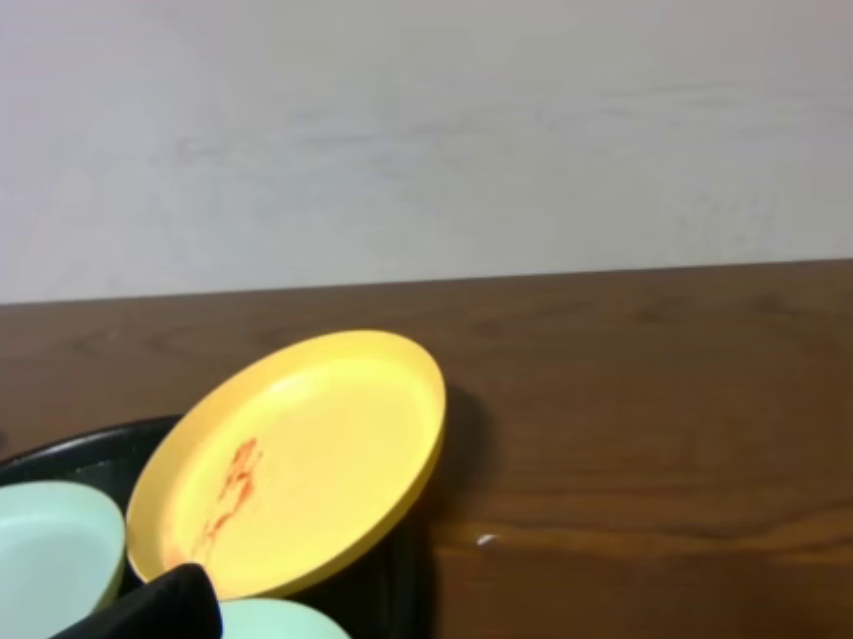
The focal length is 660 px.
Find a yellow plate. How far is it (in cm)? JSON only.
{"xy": [294, 458], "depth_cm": 37.7}
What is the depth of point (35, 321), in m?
0.675
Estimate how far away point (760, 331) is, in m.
0.488
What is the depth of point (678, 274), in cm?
59.4
